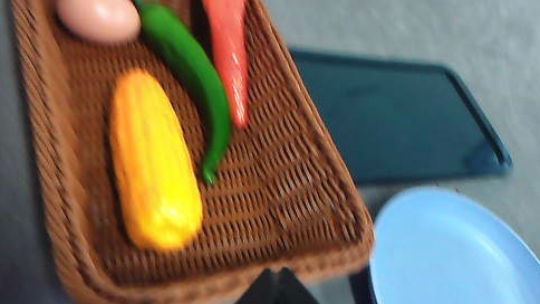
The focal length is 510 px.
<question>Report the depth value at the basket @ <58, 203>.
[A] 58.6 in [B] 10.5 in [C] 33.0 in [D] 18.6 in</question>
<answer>B</answer>
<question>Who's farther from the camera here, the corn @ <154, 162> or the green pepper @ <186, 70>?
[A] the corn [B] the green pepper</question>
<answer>B</answer>
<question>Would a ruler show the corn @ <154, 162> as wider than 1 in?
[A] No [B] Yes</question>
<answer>B</answer>
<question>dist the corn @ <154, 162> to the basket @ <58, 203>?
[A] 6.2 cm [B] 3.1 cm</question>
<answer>A</answer>
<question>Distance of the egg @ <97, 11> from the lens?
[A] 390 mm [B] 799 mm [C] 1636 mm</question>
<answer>A</answer>
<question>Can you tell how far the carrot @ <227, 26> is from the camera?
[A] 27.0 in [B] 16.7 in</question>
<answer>B</answer>
